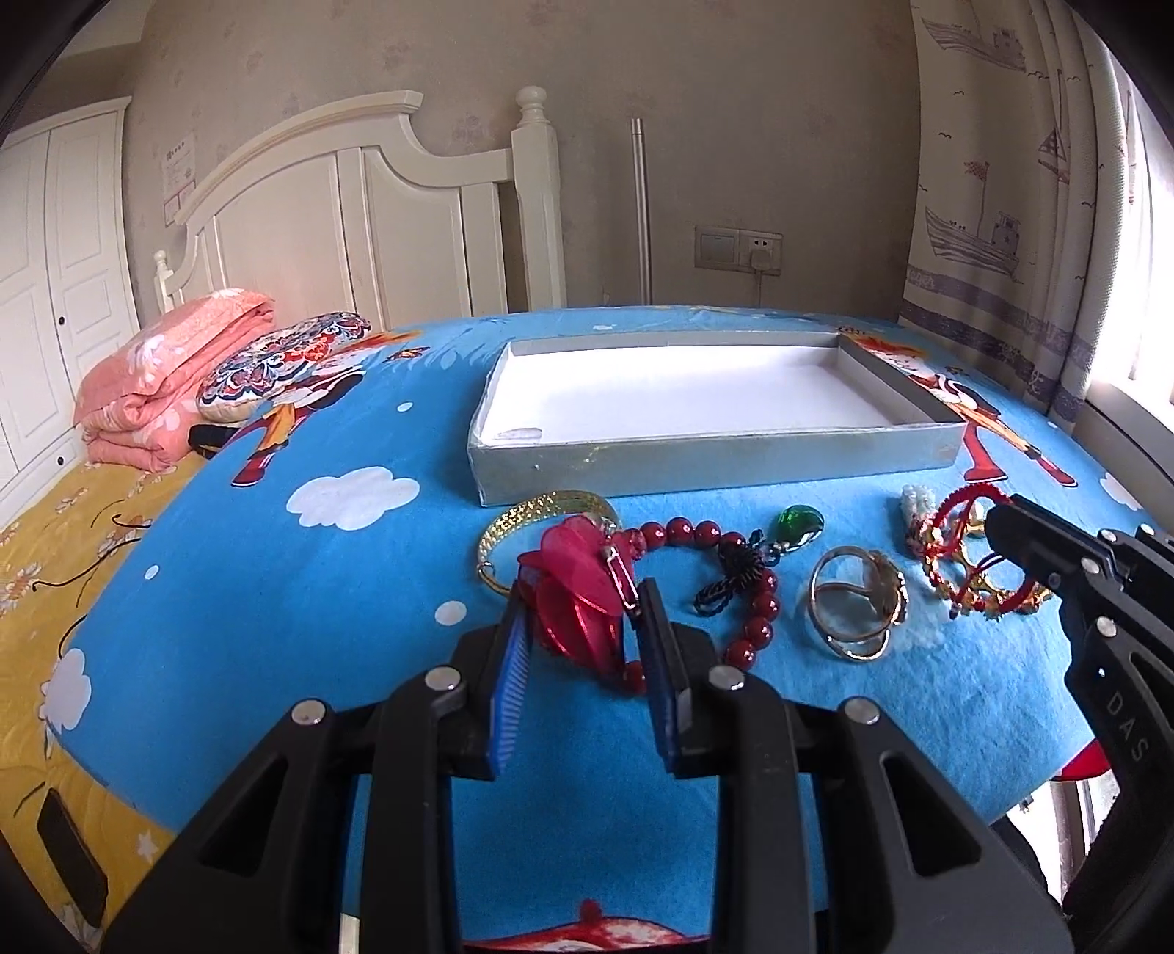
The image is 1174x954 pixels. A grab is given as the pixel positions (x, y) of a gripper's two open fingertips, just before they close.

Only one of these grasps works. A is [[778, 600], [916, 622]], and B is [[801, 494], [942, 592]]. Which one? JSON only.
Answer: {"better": "A", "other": "misses"}

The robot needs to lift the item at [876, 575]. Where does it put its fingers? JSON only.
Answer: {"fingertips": [[781, 578], [917, 647]]}

